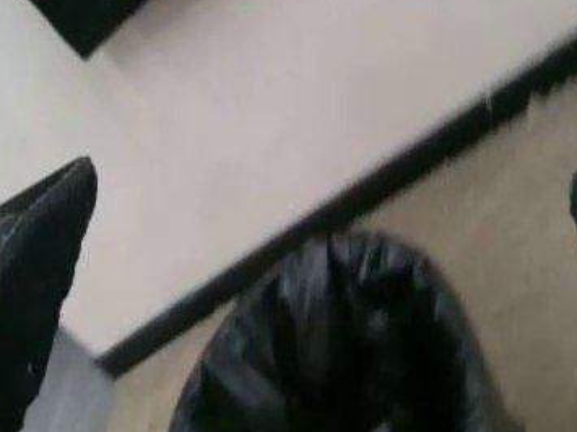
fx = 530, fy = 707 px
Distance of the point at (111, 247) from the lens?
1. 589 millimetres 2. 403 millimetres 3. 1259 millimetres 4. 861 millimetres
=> 4. 861 millimetres
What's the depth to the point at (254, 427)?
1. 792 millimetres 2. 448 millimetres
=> 2. 448 millimetres
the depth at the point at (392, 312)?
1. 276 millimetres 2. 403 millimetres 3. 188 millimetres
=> 2. 403 millimetres
